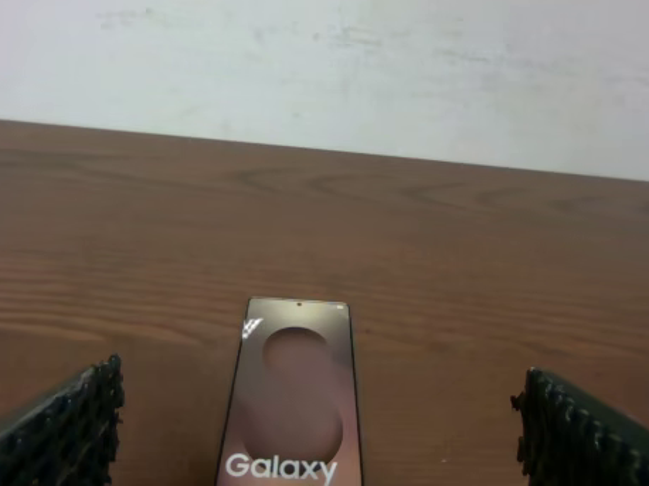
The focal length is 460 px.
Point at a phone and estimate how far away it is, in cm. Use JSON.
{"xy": [291, 441], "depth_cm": 25.1}
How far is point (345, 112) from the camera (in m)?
0.601
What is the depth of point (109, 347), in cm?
29.8
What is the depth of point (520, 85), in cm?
60.4
